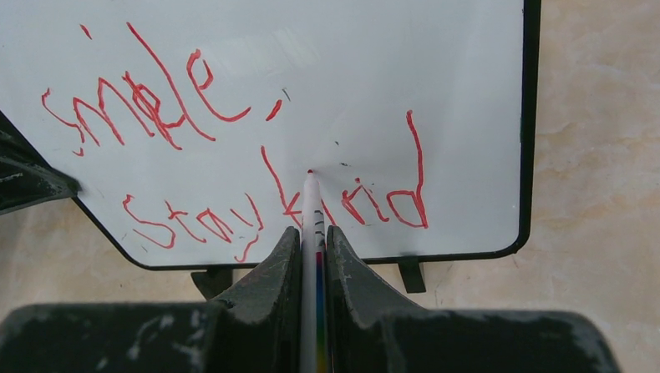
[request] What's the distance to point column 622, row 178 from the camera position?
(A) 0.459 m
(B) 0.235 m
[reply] (B) 0.235 m
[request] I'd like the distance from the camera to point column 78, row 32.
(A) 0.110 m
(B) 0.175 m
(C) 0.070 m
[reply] (B) 0.175 m
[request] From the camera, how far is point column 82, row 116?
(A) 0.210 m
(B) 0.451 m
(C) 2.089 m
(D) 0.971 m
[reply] (A) 0.210 m
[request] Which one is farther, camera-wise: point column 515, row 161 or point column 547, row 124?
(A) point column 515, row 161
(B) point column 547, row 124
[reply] (B) point column 547, row 124
